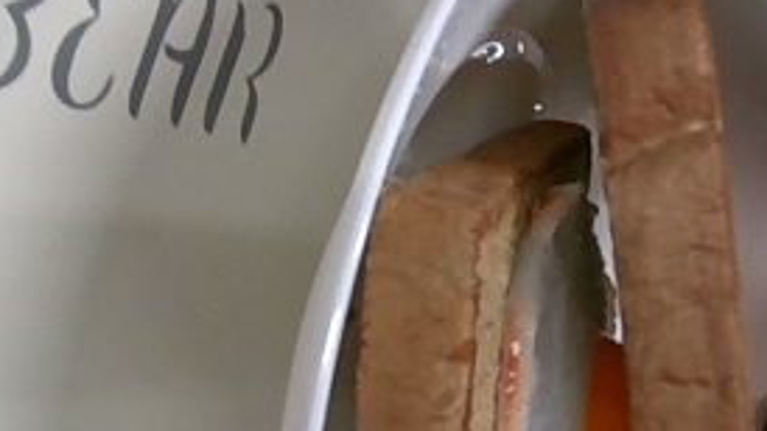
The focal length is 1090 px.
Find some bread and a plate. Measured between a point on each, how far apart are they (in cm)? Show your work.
Bread: pixel (692, 404), depth ≈ 16.2 cm
Plate: pixel (499, 57), depth ≈ 19.5 cm
Gap across the image ≈ 6.2 cm
Depth gap = 19.5 − 16.2 = 3.3 cm
Total distance = √(gap across the image² + depth gap²) = √(6.2² + 3.3²) = 7.0 cm
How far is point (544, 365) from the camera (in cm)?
18.0
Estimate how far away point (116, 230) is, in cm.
19.4
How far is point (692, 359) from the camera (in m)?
0.162
